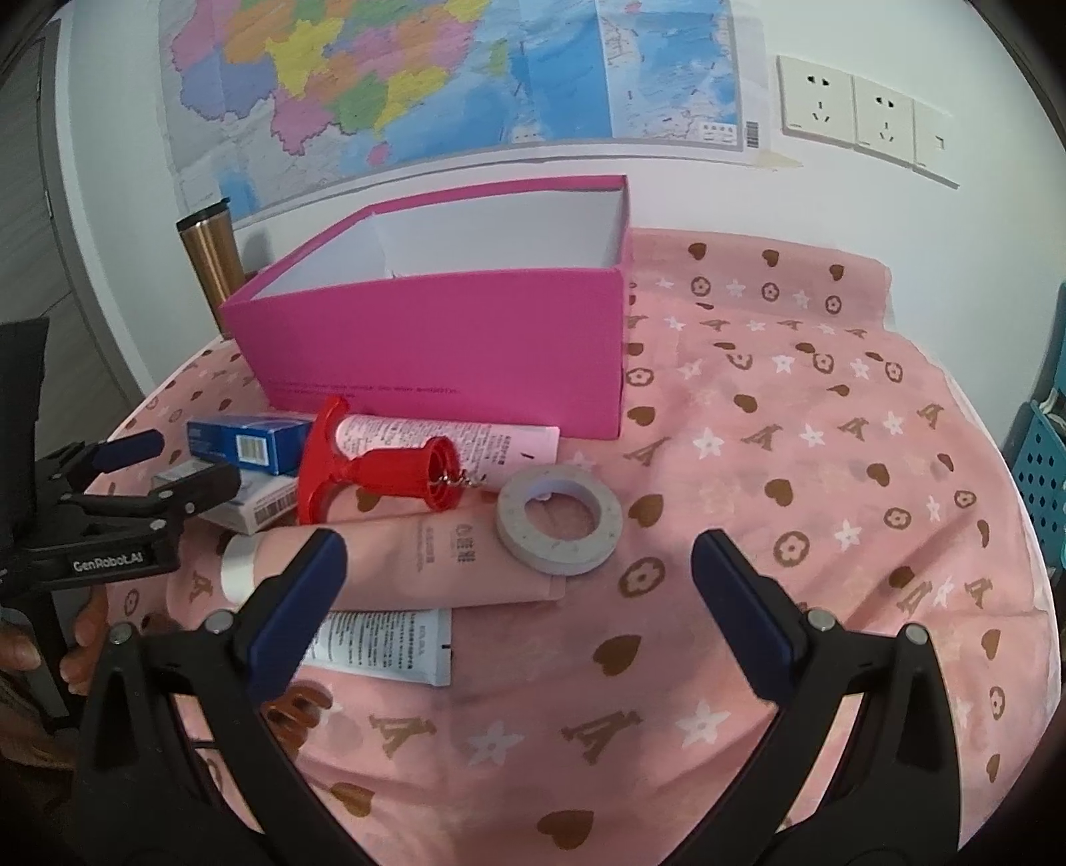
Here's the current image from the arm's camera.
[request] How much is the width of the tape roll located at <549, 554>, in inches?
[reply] roughly 2.3 in
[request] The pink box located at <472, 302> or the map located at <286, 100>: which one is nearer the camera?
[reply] the pink box
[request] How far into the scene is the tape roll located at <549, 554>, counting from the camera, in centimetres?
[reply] roughly 16.6 cm
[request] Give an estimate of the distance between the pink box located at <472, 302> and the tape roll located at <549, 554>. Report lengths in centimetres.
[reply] roughly 12.3 cm
